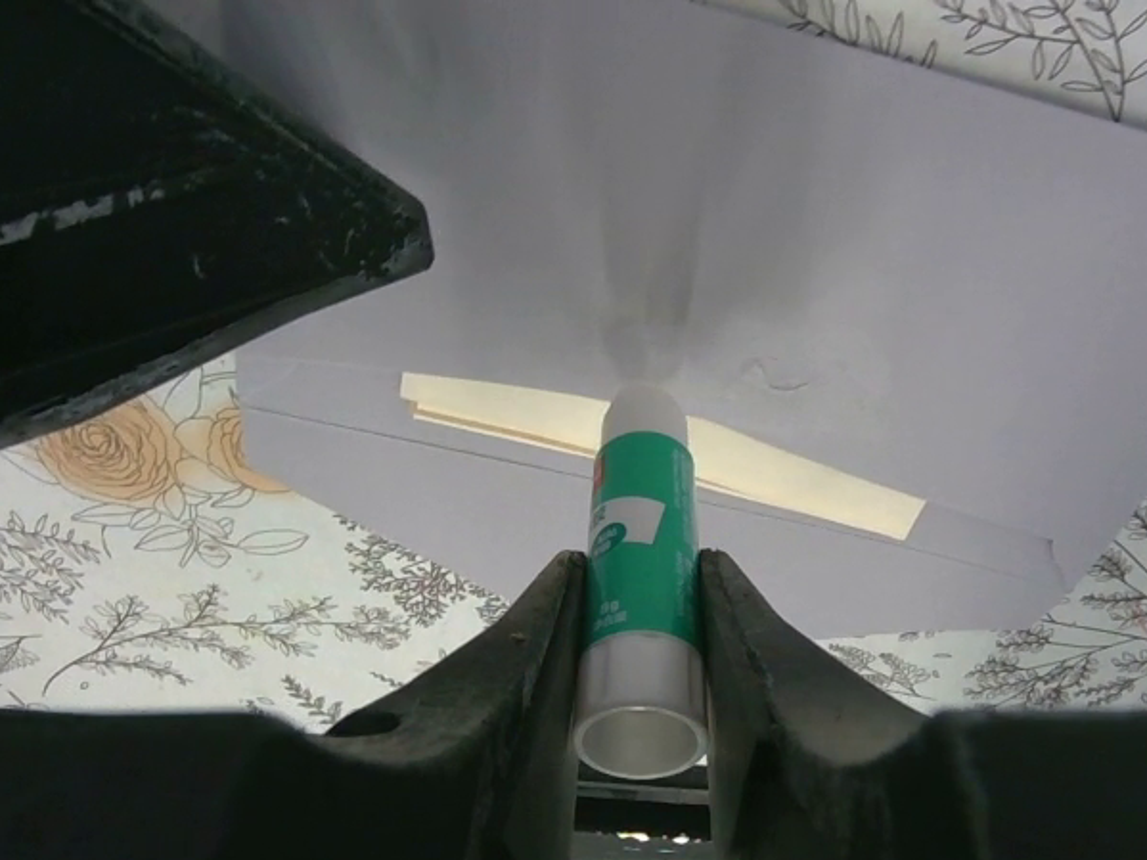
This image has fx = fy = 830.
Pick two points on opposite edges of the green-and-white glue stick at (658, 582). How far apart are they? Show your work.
Physical size ~ 1.7 cm
Edge pixels: (588, 582), (696, 582)
Size in pixels = 696 - 588 = 108 px
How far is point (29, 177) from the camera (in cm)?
10.2
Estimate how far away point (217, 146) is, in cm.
11.8
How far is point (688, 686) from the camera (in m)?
0.117
